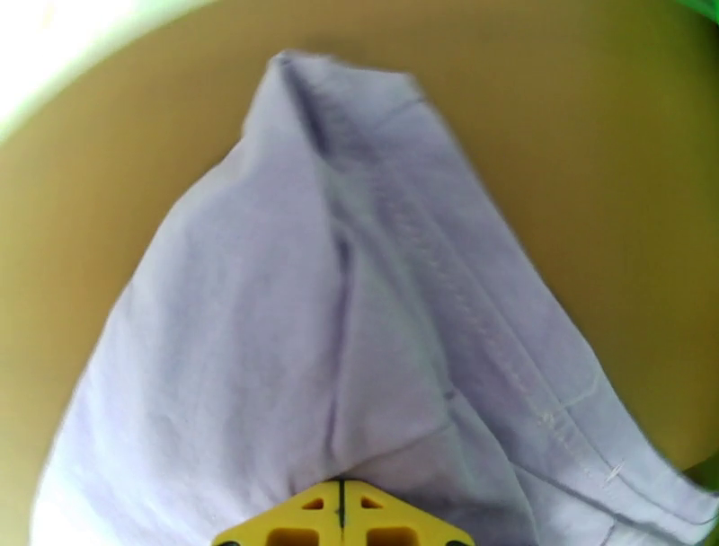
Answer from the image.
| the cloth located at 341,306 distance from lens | 9 centimetres. |
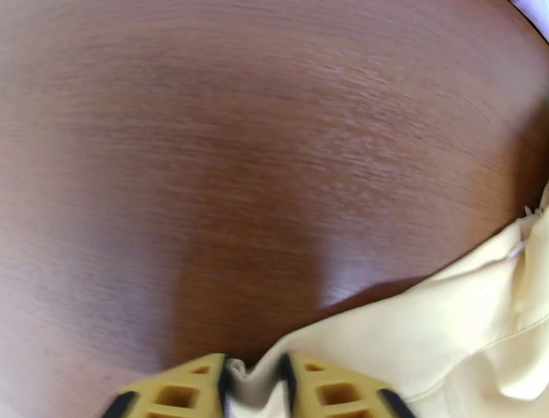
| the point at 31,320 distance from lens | 8 centimetres. |
